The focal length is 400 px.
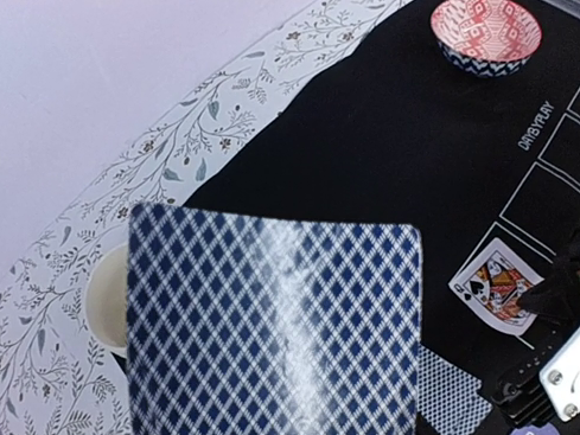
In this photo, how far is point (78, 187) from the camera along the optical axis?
1.547 feet

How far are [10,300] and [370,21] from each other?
0.594 meters

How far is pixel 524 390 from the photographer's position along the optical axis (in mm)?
165

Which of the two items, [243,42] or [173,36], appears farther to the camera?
[243,42]

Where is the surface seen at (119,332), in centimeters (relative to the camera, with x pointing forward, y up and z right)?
(29.7, -9.2, -13.8)

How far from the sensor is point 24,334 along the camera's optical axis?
402mm

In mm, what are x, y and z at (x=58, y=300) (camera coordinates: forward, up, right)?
(408, -95, -267)

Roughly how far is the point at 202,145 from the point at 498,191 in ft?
1.040

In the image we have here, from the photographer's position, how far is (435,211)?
1.098 ft

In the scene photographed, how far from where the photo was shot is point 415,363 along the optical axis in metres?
0.079

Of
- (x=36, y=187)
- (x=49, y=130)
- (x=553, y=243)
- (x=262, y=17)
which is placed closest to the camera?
(x=553, y=243)

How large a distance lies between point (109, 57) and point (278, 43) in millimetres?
218

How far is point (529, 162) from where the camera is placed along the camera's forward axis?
1.078ft

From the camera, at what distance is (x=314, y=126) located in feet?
1.352

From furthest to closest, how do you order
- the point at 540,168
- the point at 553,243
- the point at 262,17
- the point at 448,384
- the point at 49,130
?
the point at 262,17, the point at 49,130, the point at 540,168, the point at 553,243, the point at 448,384

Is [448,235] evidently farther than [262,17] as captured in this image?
No

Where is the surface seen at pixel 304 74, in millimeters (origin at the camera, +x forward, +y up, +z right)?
(460, 170, 17)

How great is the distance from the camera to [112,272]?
31.2cm

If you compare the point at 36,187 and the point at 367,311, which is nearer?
the point at 367,311

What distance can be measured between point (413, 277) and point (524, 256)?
27.1 cm

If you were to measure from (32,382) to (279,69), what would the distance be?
0.474 meters

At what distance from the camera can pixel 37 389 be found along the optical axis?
14.26 inches

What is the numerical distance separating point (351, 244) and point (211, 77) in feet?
1.577
